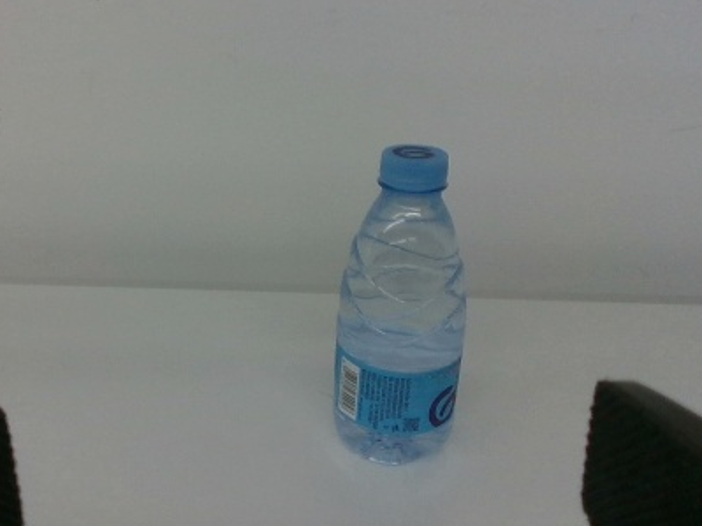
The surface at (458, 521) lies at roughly 40 cm from the camera.
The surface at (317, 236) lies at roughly 65 cm from the camera.
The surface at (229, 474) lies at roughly 42 cm from the camera.
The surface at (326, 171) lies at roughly 63 cm from the camera.
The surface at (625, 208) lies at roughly 66 cm from the camera.
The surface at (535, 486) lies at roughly 43 cm from the camera.
